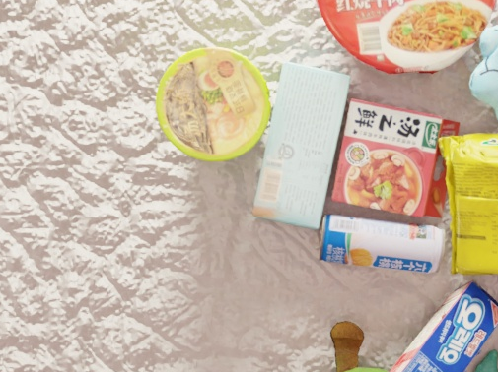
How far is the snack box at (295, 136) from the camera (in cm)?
98.4
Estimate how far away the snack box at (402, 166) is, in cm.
99.3
